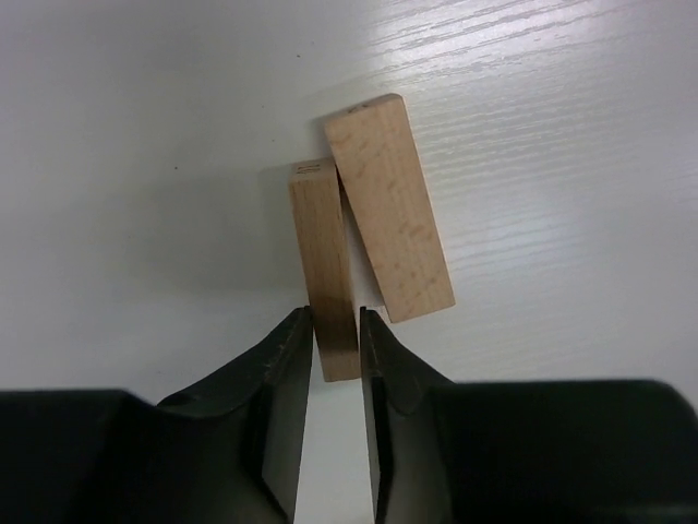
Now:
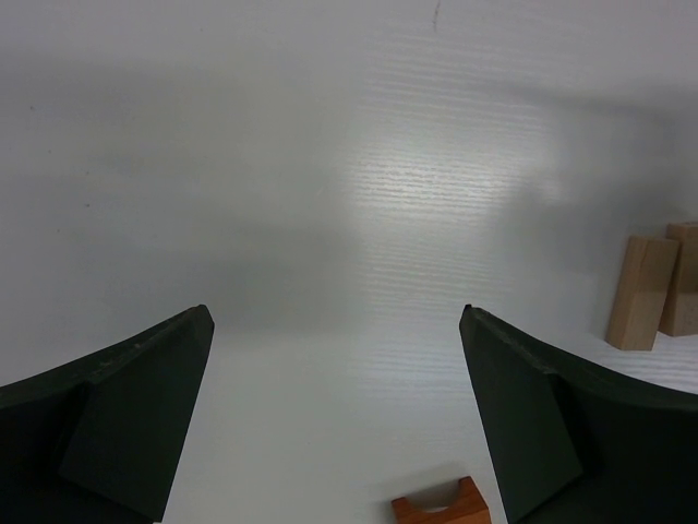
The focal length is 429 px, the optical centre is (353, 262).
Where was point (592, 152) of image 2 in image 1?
out of view
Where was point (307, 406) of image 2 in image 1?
out of view
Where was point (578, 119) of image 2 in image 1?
out of view
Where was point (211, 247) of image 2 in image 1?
out of view
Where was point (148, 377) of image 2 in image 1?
on the gripper
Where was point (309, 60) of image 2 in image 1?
out of view
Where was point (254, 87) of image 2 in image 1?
out of view
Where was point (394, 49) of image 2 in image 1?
out of view
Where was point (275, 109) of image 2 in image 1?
out of view
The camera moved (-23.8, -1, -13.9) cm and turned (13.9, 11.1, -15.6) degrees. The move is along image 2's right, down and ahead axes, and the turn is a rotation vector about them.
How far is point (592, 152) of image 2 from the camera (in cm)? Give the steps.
Match in image 1: out of view, so can't triangulate
Depth ~ 25.6 cm
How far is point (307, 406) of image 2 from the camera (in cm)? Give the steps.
Match in image 1: out of view, so can't triangulate
Depth ~ 27.1 cm
